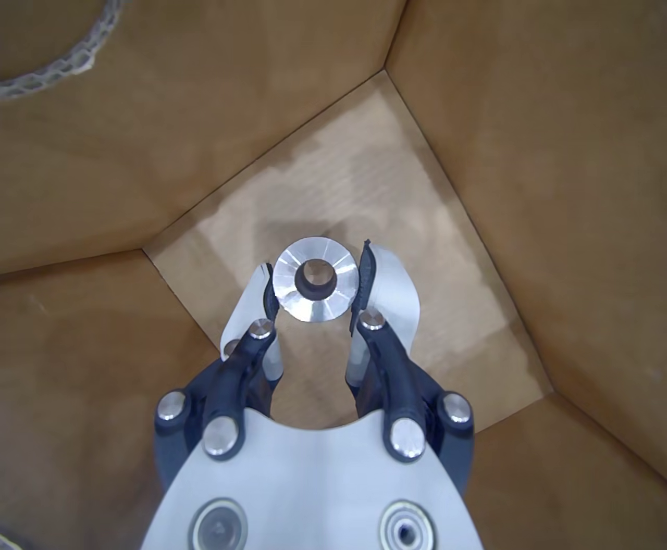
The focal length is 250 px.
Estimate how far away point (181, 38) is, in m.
0.062
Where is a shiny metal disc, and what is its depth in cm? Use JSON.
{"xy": [316, 274], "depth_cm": 12.2}
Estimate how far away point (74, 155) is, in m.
0.074
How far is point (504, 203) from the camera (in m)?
0.133
